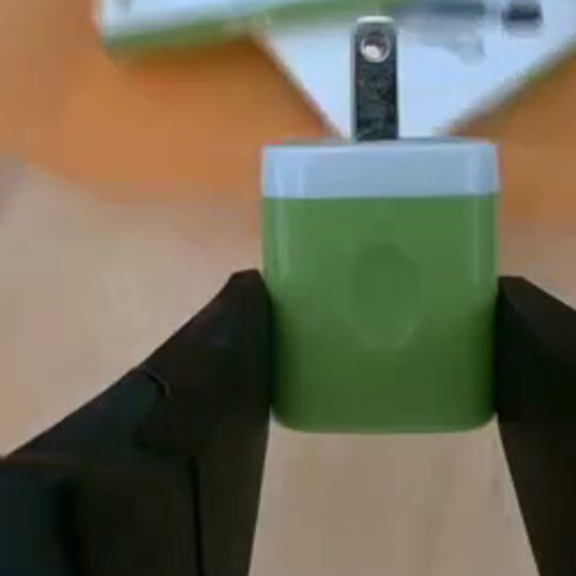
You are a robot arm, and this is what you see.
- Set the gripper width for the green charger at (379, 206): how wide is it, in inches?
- My estimate is 1.2 in.
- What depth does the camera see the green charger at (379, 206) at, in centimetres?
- Around 9.6 cm.
